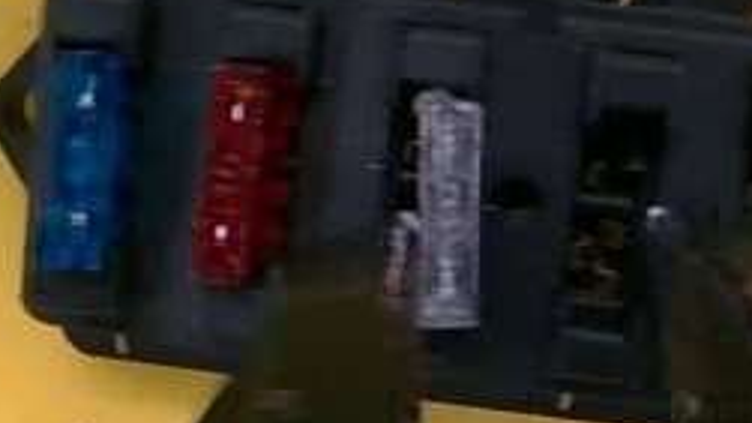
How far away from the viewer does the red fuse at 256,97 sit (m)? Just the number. 0.103
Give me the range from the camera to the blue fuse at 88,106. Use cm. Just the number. 10.4
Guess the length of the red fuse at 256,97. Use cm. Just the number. 2.0
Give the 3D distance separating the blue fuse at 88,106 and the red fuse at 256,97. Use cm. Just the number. 1.5
